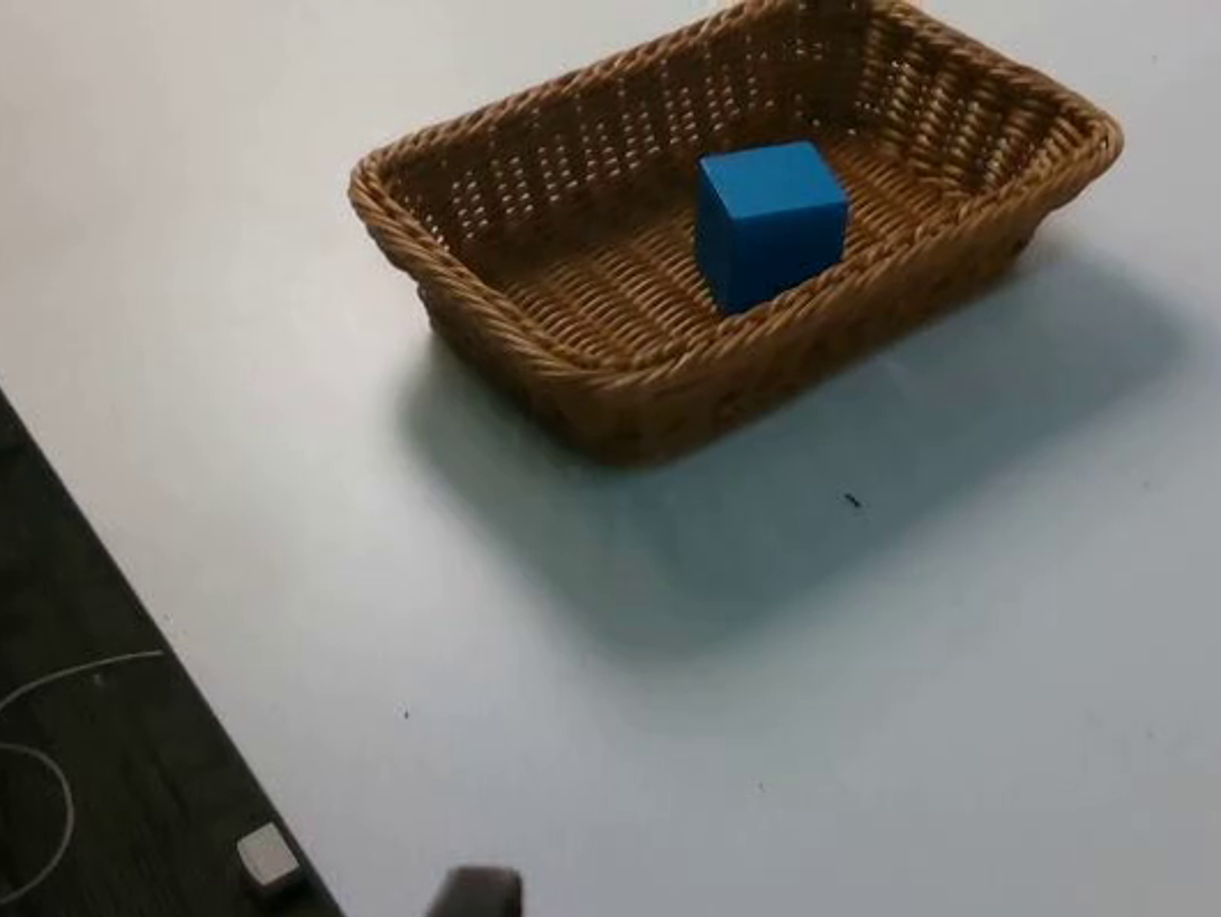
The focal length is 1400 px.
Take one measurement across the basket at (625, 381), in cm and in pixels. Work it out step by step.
Actual span ≈ 29.0 cm
Opposite edges: (442, 340), (1042, 73)
Apparent span = √((1042 − 442)² + (340 − 73)²) = 657 px
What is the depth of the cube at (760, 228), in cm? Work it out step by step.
Actual span ≈ 6.5 cm
Opposite edges: (696, 239), (846, 215)
Apparent span = √((846 − 696)² + (239 − 215)²) = 152 px
Distance from the camera = focal length × actual span / apparent span = 1400 × 6.5 / 152 = 59.9 cm
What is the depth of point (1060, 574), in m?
0.518
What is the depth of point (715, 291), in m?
0.604
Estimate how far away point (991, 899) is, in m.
0.429
